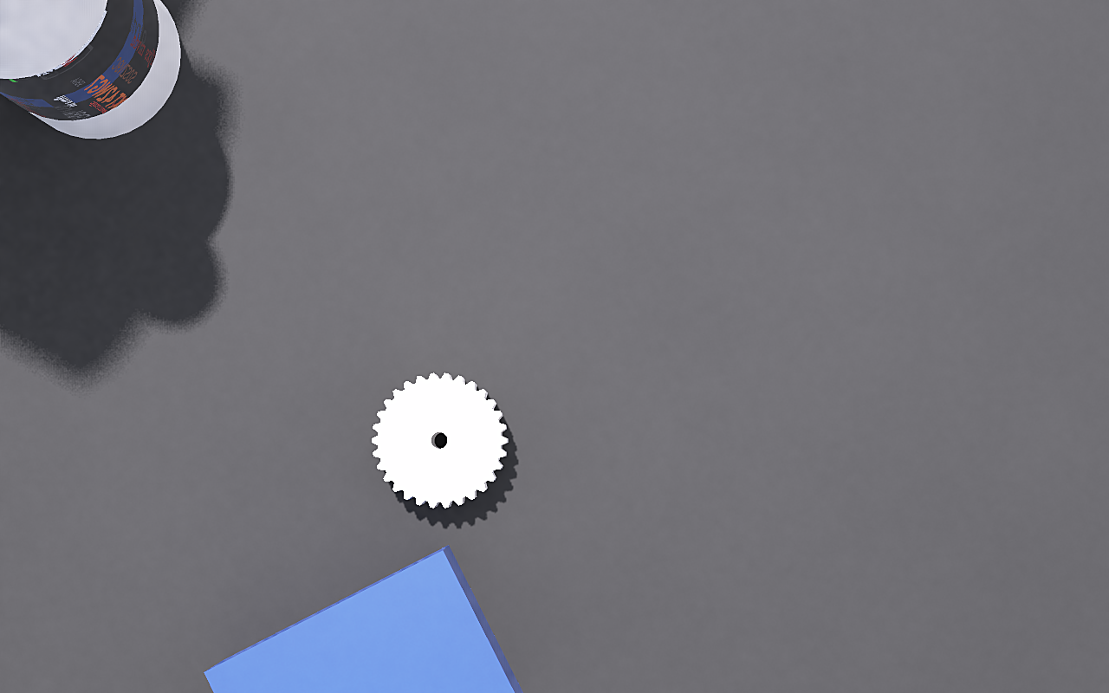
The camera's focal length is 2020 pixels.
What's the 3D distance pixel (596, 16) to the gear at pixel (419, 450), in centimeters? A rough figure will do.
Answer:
about 17 cm
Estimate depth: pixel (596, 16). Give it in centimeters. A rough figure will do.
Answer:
about 72 cm
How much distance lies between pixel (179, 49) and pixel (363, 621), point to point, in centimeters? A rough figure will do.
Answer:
about 21 cm
